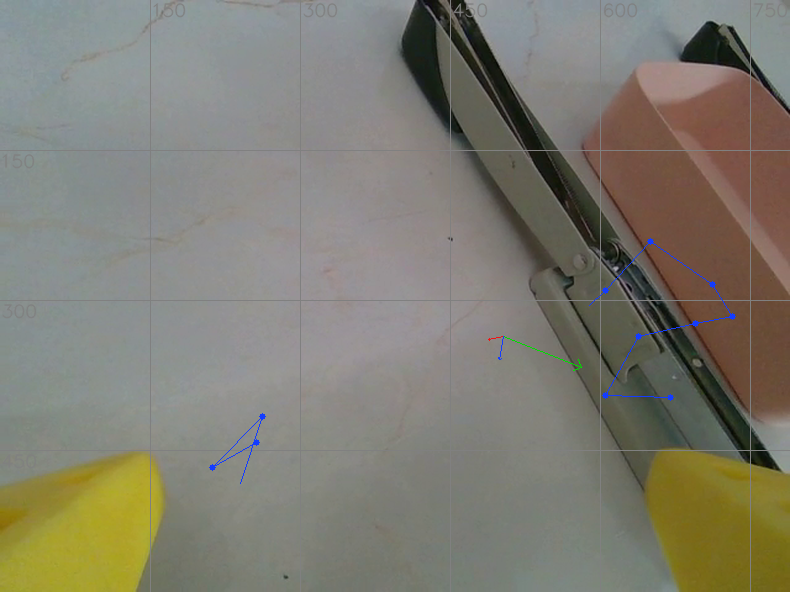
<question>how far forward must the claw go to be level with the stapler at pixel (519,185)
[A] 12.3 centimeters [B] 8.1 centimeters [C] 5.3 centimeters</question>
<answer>[A] 12.3 centimeters</answer>
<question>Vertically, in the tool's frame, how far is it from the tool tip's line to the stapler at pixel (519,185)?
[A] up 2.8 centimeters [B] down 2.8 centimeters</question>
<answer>[A] up 2.8 centimeters</answer>
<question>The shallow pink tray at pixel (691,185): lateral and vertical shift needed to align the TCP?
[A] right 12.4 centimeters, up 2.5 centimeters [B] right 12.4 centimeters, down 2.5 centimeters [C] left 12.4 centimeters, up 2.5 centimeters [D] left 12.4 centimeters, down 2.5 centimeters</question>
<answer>[A] right 12.4 centimeters, up 2.5 centimeters</answer>
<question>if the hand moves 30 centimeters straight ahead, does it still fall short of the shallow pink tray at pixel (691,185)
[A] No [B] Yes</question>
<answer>[A] No</answer>
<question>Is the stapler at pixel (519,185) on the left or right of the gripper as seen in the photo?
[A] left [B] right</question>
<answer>[B] right</answer>
